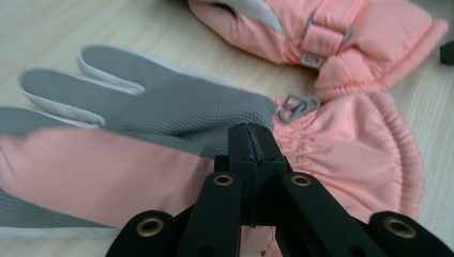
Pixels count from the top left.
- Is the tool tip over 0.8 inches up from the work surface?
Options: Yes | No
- Yes
